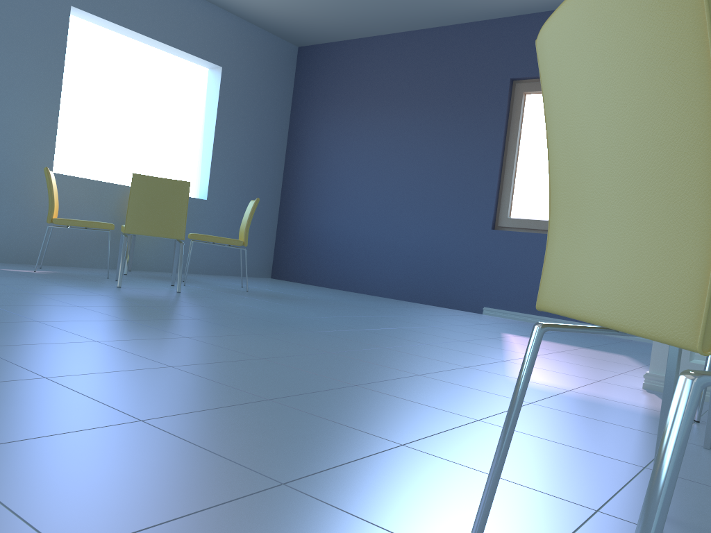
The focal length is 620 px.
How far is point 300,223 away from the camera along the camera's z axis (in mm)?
6436

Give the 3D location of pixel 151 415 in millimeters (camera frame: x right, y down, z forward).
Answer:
(-416, 304, 1257)

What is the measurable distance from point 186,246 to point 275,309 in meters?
2.45

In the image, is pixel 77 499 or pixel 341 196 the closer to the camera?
pixel 77 499

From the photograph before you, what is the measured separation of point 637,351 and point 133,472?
3.39m

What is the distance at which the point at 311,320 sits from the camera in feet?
10.7

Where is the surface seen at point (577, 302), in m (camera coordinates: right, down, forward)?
(0.25, 0.04, 0.69)

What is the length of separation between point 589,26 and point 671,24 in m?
0.12

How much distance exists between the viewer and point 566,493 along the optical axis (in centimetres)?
109

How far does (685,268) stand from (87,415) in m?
1.09

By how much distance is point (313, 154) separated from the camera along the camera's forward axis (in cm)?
638

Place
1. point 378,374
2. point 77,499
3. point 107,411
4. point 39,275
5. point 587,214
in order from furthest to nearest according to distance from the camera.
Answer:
point 39,275 → point 378,374 → point 107,411 → point 77,499 → point 587,214

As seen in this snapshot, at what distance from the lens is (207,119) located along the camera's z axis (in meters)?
5.91

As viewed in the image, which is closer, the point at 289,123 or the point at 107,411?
the point at 107,411

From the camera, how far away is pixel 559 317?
187 inches

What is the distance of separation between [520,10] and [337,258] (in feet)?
9.03

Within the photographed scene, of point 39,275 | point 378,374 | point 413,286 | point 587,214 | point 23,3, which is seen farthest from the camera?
point 413,286

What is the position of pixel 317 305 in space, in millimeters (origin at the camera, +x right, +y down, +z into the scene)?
(-253, 263, 4125)

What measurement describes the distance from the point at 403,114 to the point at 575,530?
5.13 meters

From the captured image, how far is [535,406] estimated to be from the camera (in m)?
1.79

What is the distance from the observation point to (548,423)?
160 cm

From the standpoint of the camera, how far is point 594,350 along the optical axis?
11.2ft

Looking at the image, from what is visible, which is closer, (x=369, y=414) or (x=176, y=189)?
(x=369, y=414)
